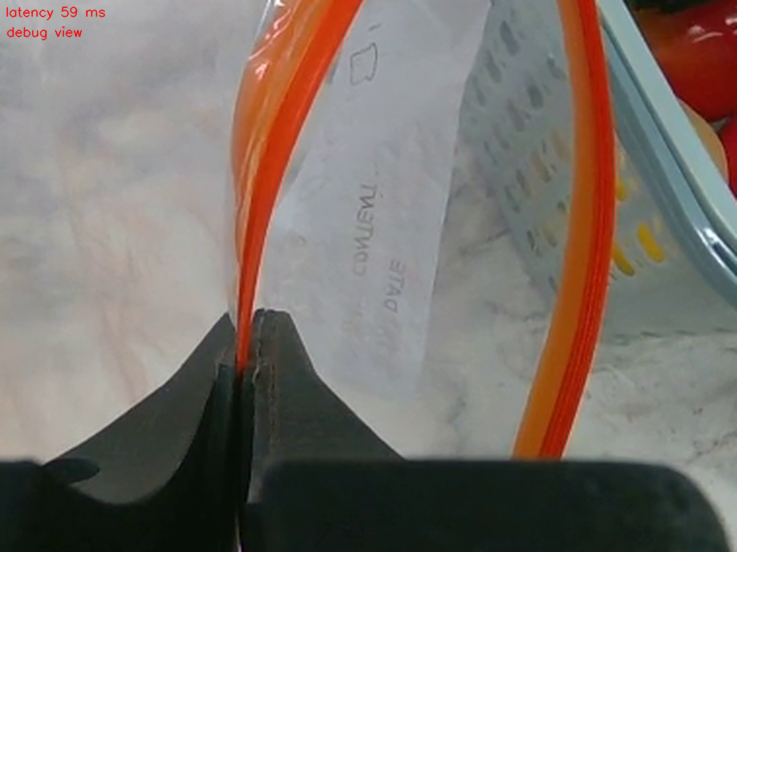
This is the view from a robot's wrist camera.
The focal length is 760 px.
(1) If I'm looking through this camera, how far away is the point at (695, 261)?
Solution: 20.4 centimeters
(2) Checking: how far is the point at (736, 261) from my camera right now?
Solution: 19.7 centimeters
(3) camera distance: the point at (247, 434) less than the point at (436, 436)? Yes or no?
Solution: Yes
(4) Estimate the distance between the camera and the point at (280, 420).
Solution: 9.0 centimeters
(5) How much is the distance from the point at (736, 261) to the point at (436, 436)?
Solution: 17.4 centimeters
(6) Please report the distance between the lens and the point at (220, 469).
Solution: 7.5 centimeters
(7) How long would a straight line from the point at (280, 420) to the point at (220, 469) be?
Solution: 1.6 centimeters
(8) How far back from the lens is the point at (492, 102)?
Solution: 32.5 centimeters
